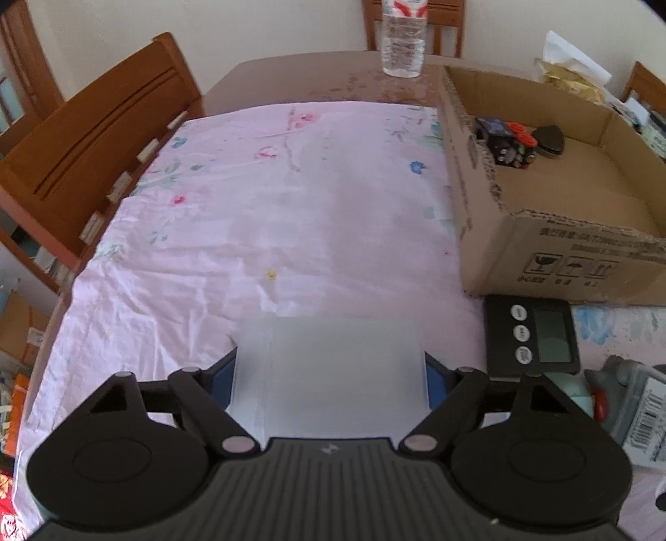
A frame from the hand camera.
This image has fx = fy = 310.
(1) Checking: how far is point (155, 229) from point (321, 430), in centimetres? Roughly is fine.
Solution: 22 centimetres or so.
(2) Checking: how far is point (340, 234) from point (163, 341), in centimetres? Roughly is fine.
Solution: 14 centimetres or so.
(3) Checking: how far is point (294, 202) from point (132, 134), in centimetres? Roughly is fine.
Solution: 33 centimetres or so.
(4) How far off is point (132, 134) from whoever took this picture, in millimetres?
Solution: About 357 millimetres from the camera.
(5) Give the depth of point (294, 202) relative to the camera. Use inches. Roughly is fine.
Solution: About 9 inches from the camera.
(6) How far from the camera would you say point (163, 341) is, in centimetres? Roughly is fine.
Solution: Somewhere near 18 centimetres.
